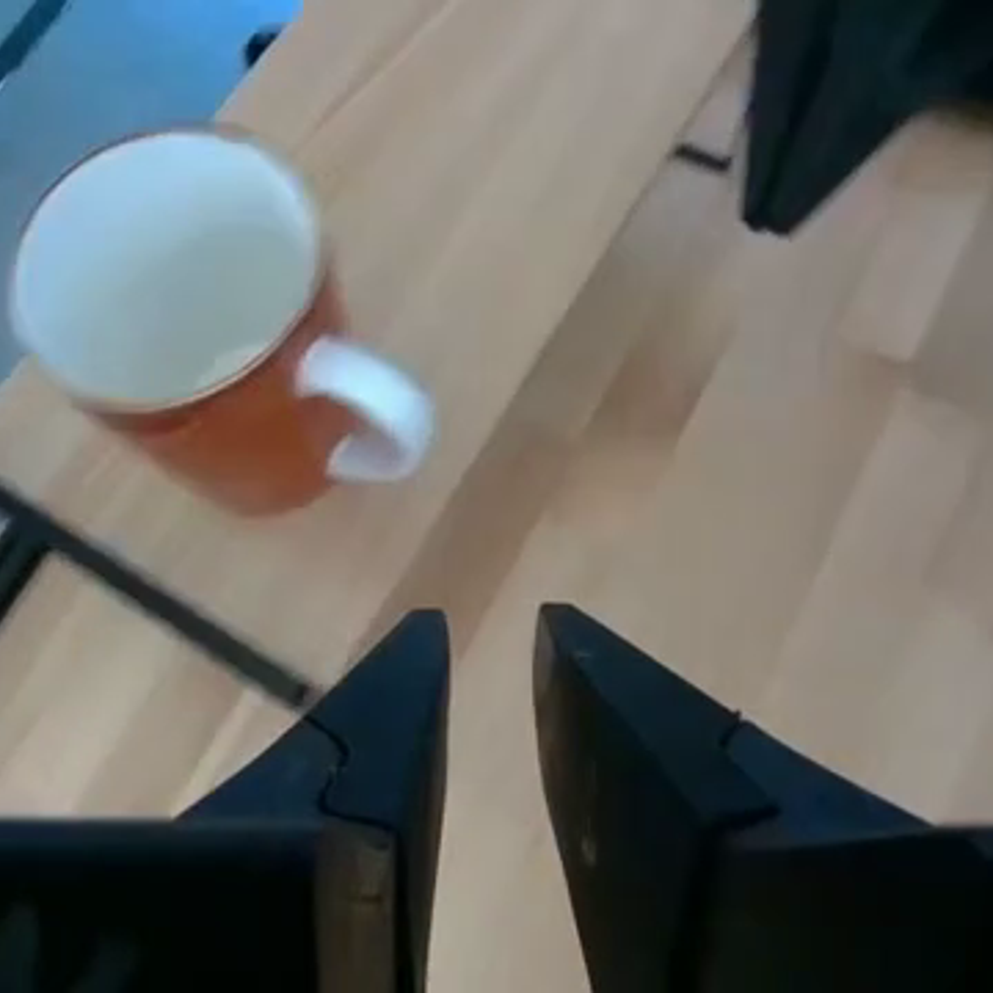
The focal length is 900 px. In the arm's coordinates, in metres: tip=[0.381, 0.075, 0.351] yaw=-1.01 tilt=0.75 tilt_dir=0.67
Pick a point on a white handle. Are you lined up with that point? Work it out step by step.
White handle: at (351, 376)
Where the gripper would land if lowered straight down: (496, 828)
Error right in the image ≈ -0.034 m
Error up in the image ≈ 0.105 m
Image right, in the arm's axes = (cos(yaw), sin(yaw)) = (cos(-1.01), sin(-1.01)) = (0.532, -0.847)
Image up, in the arm's axes = (-sin(yaw), cos(yaw)) = (0.847, 0.532)
Move = error right × image right + error up × image up = -0.034 × (0.532, -0.847) + 0.105 × (0.847, 0.532) = (0.071, 0.085) m
New position = tip + move = (0.381, 0.075) + (0.071, 0.085) = (0.452, 0.160) m
Length of the move = √(0.071² + 0.085²) = 0.111 m
Lined up (within 0.02 m)? 0.111 ≥ 0.02, so no
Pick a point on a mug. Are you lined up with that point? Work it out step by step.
Mug: at (180, 321)
Where the gripper would land if lowered straight down: (496, 828)
Error right in the image ≈ -0.078 m
Error up in the image ≈ 0.114 m
Image right, in the arm's axes = (cos(yaw), sin(yaw)) = (cos(-1.01), sin(-1.01)) = (0.532, -0.847)
Image up, in the arm's axes = (-sin(yaw), cos(yaw)) = (0.847, 0.532)
Move = error right × image right + error up × image up = -0.078 × (0.532, -0.847) + 0.114 × (0.847, 0.532) = (0.055, 0.127) m
New position = tip + move = (0.381, 0.075) + (0.055, 0.127) = (0.436, 0.202) m
Length of the move = √(0.055² + 0.127²) = 0.138 m
Lined up (within 0.02 m)? 0.138 ≥ 0.02, so no
